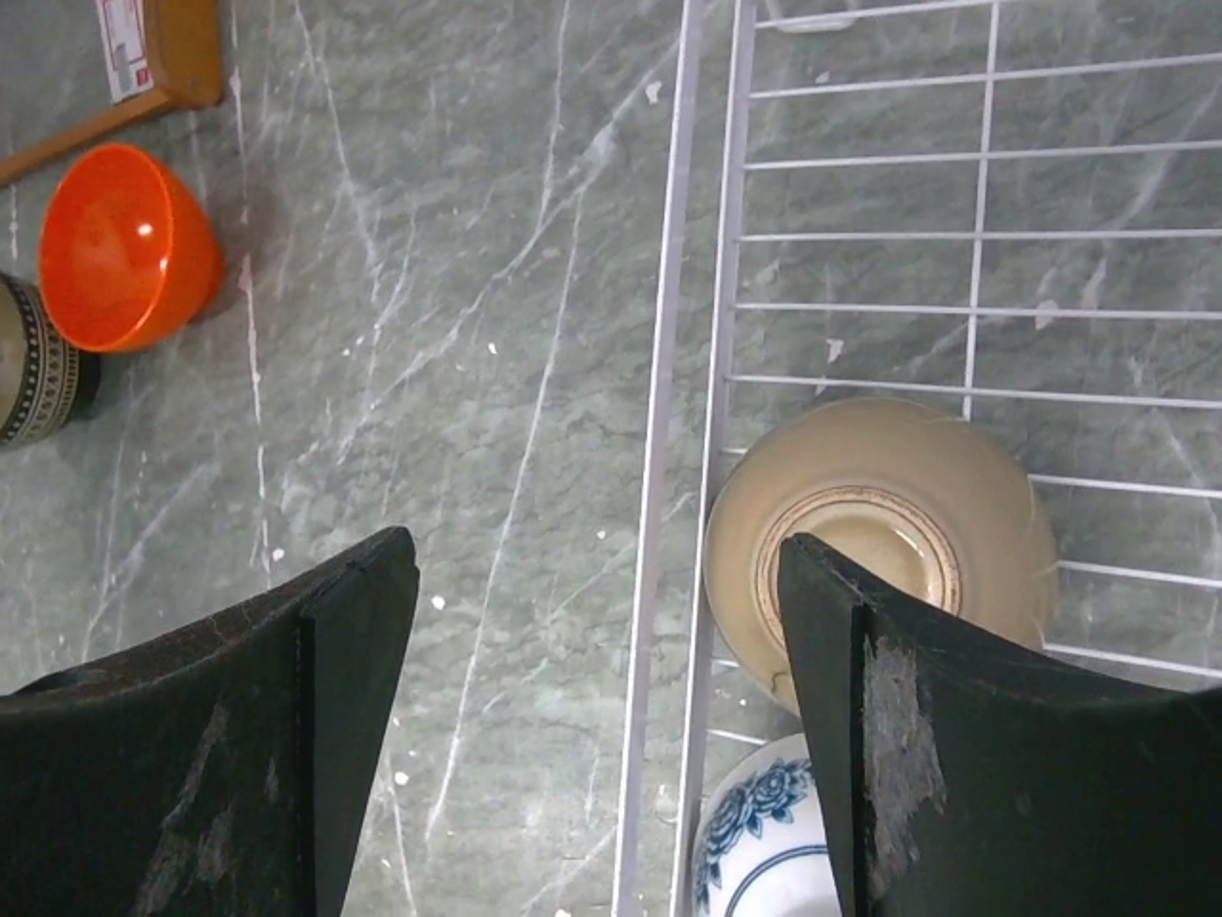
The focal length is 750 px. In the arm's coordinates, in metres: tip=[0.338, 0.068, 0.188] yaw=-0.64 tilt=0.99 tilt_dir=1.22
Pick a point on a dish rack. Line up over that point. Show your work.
Dish rack: at (667, 287)
Spot straight below the gripper: (730, 521)
Error right in the image ≈ -0.015 m
Error up in the image ≈ 0.070 m
Image right, in the arm's axes = (cos(yaw), sin(yaw)) = (cos(-0.64), sin(-0.64)) = (0.802, -0.597)
Image up, in the arm's axes = (-sin(yaw), cos(yaw)) = (0.597, 0.802)
Move = error right · image right + error up · image up = -0.015 · (0.802, -0.597) + 0.070 · (0.597, 0.802) = (0.030, 0.065) m
New position = tip + move = (0.338, 0.068) + (0.030, 0.065) = (0.368, 0.133) m
Length of the move = √(0.030² + 0.065²) = 0.072 m
Lined up before moving (within 0.02 m)? 0.072 ≥ 0.02, so no
